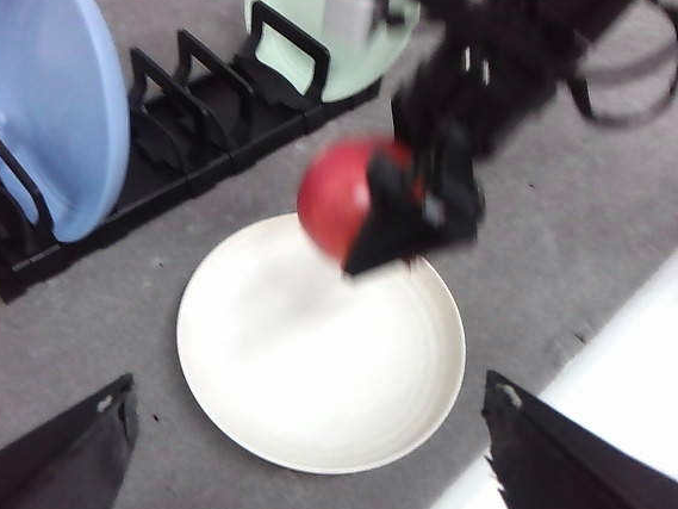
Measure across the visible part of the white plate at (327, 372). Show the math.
Actual span ≈ 20.6 cm
Opposite edges: (181, 302), (454, 399)
Span in the image = sqrt((454 - 181)^2 + (399 - 302)^2) = 290 px
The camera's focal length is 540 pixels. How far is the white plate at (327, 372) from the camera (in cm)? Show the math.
Distance = focal length * actual span / span in the image = 540 * 20.6 / 290 = 38.4 cm
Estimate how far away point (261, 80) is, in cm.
54.9
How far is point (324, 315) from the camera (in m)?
0.416
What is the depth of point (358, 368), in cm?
39.3
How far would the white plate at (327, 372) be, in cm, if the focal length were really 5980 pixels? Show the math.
Distance = focal length * actual span / span in the image = 5980 * 20.6 / 290 = 424.8 cm
